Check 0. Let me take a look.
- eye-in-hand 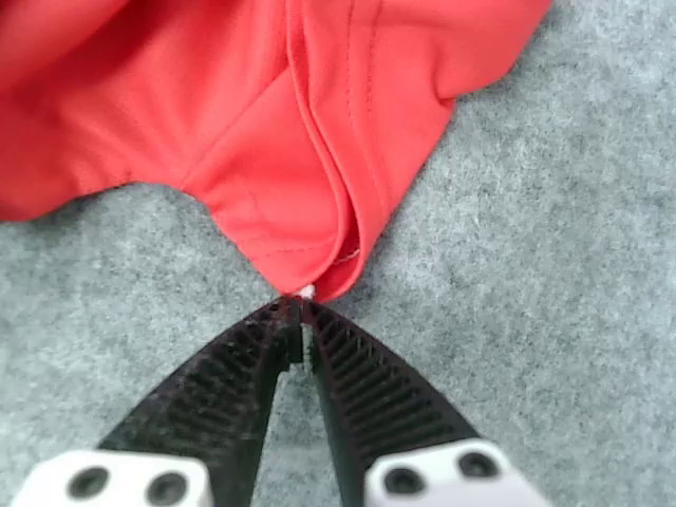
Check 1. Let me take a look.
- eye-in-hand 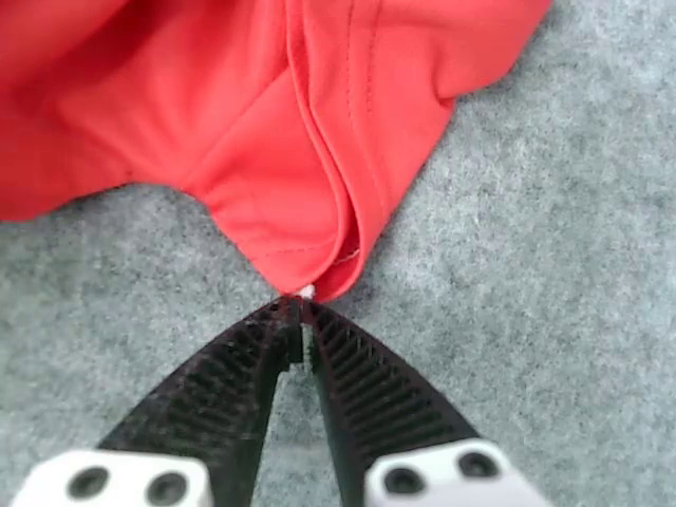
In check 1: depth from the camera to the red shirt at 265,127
roughly 124 mm
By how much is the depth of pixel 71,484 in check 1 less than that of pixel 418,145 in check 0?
65 mm
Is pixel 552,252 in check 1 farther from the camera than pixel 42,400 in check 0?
yes
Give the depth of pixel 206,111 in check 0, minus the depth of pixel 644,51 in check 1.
-27 mm
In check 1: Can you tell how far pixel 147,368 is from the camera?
roughly 132 mm
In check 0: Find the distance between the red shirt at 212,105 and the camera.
roughly 128 mm
